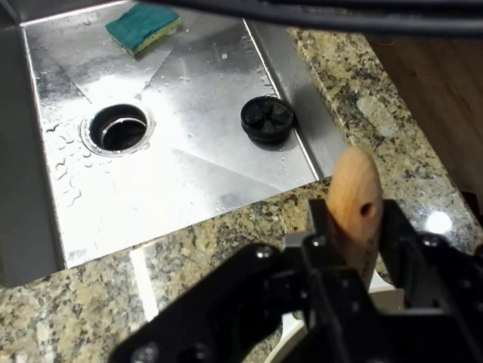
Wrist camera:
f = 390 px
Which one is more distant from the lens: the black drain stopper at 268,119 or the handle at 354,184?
The black drain stopper.
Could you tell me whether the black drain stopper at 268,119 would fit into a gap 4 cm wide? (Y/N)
N.
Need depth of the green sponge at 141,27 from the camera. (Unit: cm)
Roughly 67.7 cm.
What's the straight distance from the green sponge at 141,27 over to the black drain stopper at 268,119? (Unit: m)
Roughly 0.290 m.
